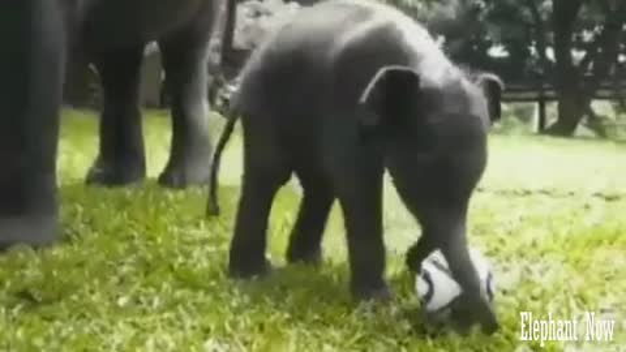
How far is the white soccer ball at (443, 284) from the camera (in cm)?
526.8
